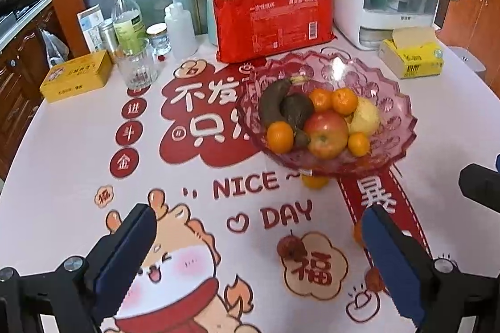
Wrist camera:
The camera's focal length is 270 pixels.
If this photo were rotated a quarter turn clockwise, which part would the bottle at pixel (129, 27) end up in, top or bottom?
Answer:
Top.
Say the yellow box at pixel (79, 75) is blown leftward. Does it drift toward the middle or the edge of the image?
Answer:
The edge.
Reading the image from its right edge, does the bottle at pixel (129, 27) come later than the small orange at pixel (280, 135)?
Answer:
Yes.
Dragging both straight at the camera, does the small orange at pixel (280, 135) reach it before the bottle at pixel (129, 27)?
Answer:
Yes.
